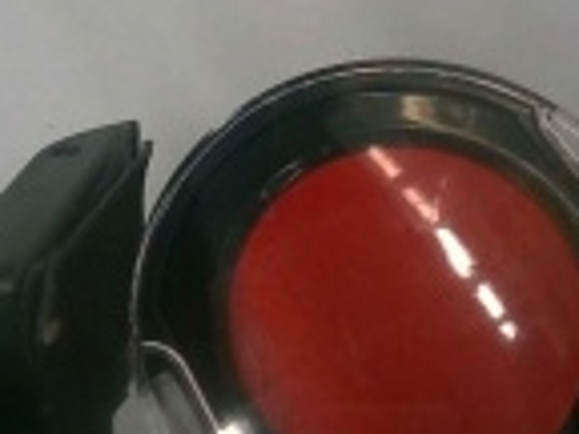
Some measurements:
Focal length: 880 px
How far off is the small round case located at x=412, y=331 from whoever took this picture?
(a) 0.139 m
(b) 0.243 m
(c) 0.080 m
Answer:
(c)
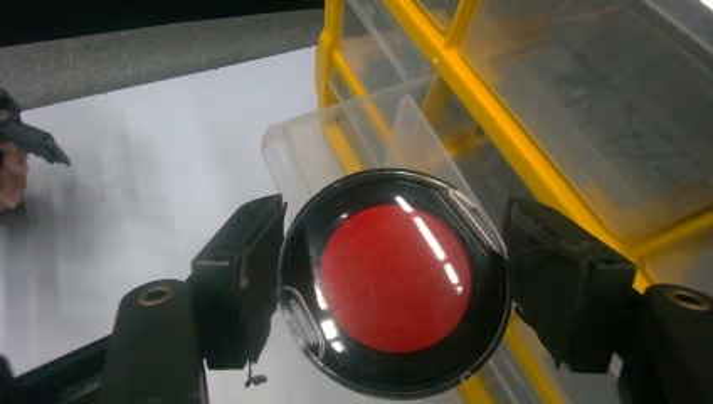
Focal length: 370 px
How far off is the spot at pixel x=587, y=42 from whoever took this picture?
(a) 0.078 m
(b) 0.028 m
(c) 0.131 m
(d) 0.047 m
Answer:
(c)
